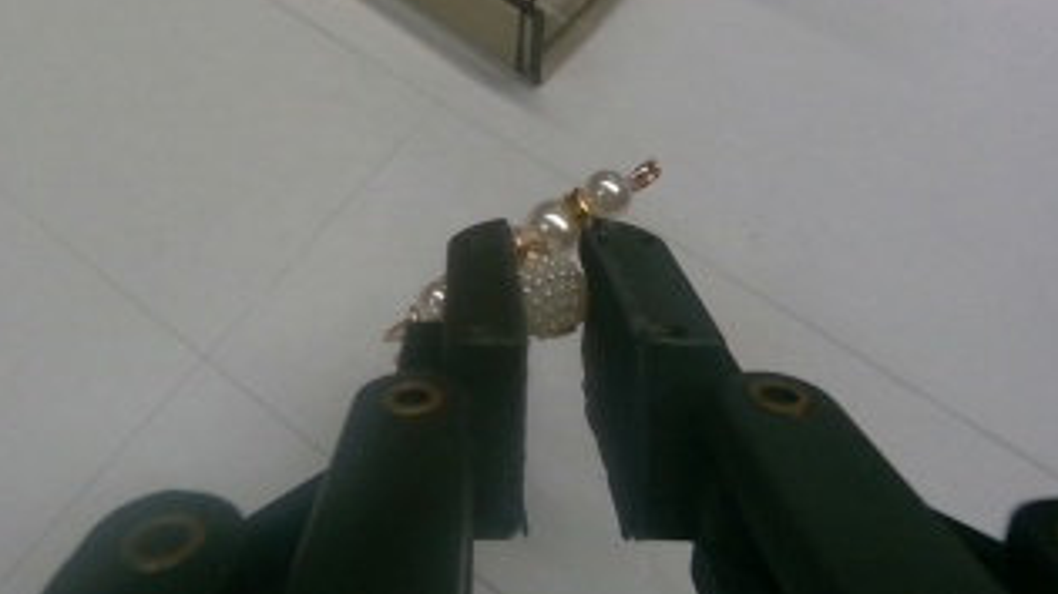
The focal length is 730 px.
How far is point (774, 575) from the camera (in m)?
0.059
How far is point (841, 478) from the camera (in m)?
0.060
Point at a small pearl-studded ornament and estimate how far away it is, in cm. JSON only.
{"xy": [549, 273], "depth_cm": 9.5}
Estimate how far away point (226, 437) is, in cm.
16.8
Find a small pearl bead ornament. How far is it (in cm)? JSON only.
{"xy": [549, 317], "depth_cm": 9.4}
